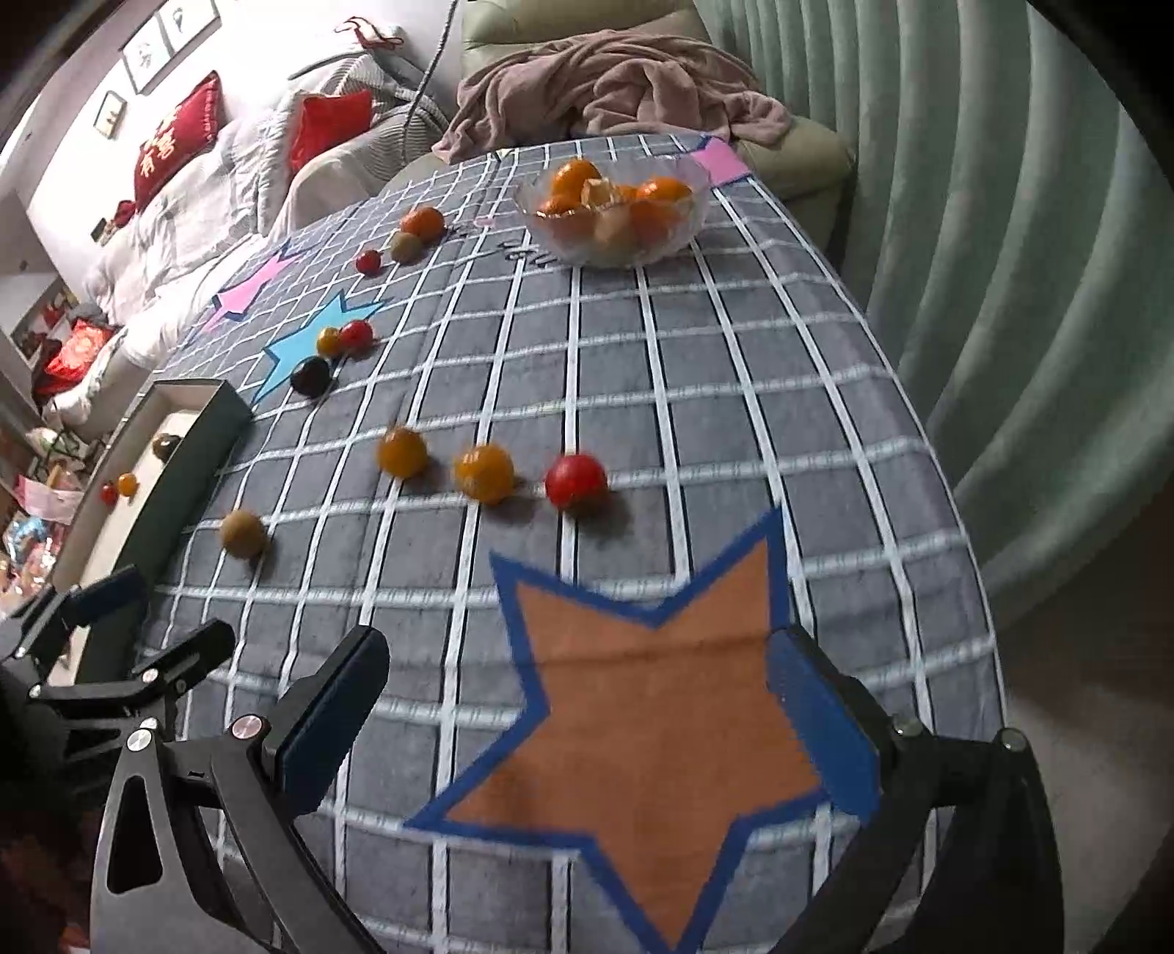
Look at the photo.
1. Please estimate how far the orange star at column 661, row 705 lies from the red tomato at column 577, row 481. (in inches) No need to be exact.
3
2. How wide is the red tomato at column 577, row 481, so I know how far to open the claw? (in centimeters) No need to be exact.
2
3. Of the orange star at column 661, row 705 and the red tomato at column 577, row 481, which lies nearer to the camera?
orange star
